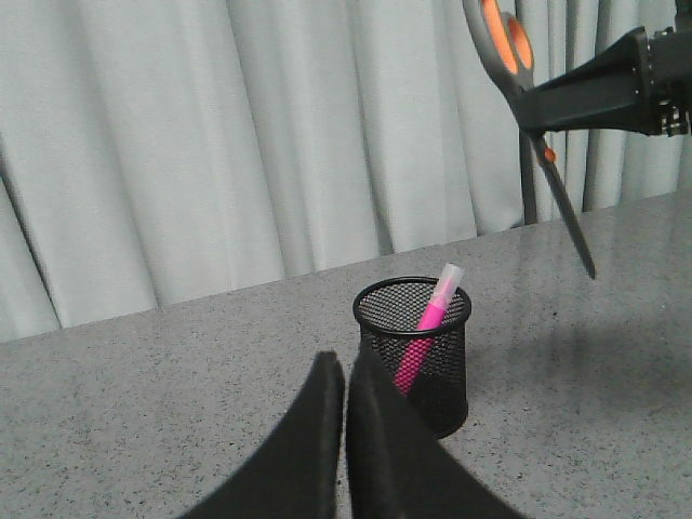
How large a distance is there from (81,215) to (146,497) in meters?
0.32

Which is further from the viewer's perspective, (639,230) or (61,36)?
(639,230)

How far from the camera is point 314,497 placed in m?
0.06

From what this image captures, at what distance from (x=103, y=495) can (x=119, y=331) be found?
24.3cm

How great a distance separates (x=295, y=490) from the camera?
0.07 meters

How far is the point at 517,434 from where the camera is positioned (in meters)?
0.41

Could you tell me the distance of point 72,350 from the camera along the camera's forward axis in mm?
568

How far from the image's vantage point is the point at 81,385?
0.51 meters

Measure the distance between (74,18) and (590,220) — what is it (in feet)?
2.33

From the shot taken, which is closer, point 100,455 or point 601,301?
point 100,455

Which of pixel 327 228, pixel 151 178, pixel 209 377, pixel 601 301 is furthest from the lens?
pixel 327 228

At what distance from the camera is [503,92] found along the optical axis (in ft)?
1.00

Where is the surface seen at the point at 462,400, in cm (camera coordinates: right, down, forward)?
(8.9, 12.6, 41.4)

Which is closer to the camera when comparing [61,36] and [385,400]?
[385,400]

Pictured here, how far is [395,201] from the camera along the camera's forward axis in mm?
713

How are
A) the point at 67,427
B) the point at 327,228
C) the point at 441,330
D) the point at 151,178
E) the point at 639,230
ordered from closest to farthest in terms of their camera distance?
the point at 441,330
the point at 67,427
the point at 151,178
the point at 327,228
the point at 639,230

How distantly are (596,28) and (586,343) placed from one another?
0.49 metres

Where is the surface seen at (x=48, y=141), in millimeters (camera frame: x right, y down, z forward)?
(-299, -97, 539)

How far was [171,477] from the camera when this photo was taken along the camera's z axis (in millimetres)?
394

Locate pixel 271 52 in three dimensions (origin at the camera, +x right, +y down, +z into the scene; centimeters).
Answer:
(-8.6, -21.2, 61.2)

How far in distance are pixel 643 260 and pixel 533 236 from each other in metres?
0.14

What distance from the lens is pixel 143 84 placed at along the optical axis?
0.58 metres

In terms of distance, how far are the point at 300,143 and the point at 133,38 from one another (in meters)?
0.21
